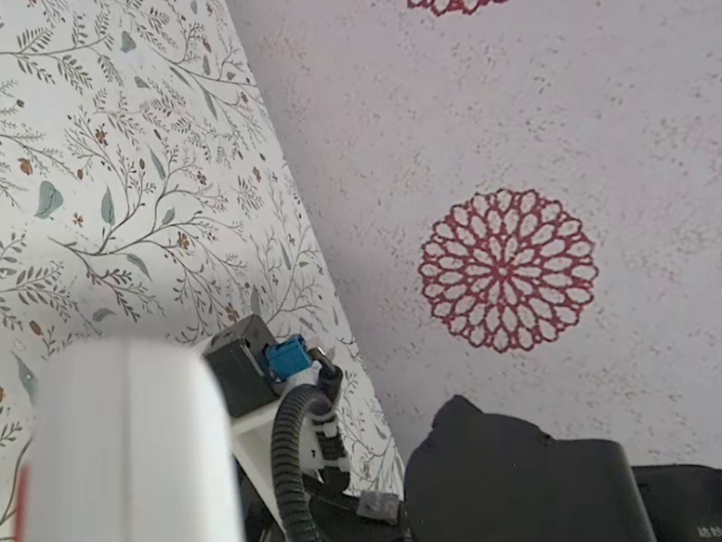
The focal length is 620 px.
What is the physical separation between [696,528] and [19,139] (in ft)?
1.23

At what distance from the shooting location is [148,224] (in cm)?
46.6

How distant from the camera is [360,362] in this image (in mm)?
780

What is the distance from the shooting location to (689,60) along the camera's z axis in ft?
2.46

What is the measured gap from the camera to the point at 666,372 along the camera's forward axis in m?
0.78

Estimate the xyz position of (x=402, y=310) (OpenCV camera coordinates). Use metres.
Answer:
(0.039, 0.045, 0.838)

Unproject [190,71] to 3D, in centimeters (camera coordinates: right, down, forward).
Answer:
(-17.6, -19.6, 63.6)

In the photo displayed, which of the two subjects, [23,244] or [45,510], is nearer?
[45,510]

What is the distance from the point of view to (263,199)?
68.6 cm

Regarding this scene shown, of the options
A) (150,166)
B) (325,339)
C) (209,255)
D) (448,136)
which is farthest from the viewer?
(448,136)

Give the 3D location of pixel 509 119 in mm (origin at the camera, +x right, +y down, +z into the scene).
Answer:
(145, -156, 793)

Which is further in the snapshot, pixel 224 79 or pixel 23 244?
pixel 224 79

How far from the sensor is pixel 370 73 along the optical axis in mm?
827

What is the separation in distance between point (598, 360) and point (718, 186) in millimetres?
186

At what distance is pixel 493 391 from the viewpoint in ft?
2.69

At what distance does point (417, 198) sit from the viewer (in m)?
0.82

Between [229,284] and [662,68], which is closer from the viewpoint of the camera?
[229,284]

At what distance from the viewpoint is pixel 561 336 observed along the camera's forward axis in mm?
796

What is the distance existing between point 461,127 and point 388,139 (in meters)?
0.08

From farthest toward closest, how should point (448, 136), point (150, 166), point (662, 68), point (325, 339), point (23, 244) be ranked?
1. point (448, 136)
2. point (662, 68)
3. point (325, 339)
4. point (150, 166)
5. point (23, 244)

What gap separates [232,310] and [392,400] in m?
0.36

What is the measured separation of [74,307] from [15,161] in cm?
9.6

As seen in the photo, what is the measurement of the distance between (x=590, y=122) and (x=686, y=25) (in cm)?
10.4
